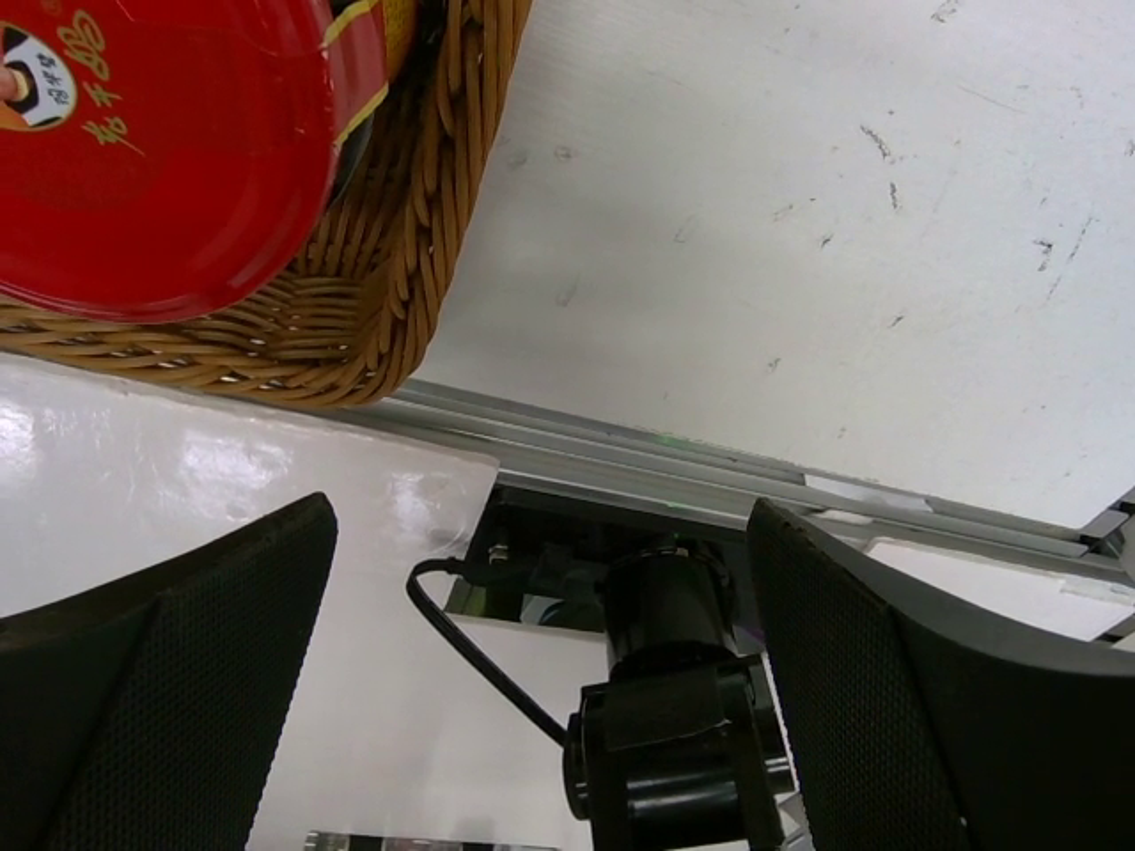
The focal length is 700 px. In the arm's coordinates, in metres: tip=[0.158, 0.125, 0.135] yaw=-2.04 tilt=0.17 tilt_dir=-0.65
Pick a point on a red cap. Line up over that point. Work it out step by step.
Red cap: pixel (160, 142)
Where the gripper would land: (541, 243)
Error right in the picture ≈ -0.043 m
Error up in the picture ≈ 0.084 m
Picture right, in the arm's axes = (cos(yaw), sin(yaw)) = (cos(-2.04), sin(-2.04)) = (-0.452, -0.892)
Picture up, in the arm's axes = (-sin(yaw), cos(yaw)) = (0.892, -0.452)
Move = error right × picture right + error up × picture up = -0.043 × (-0.452, -0.892) + 0.084 × (0.892, -0.452) = (0.094, 0.000) m
Goal = tip + move = (0.158, 0.125) + (0.094, 0.000) = (0.252, 0.125) m
Length of the move = √(0.094² + 0.000²) = 0.094 m
Already lined up (within 0.02 m)? 0.094 ≥ 0.02, so no
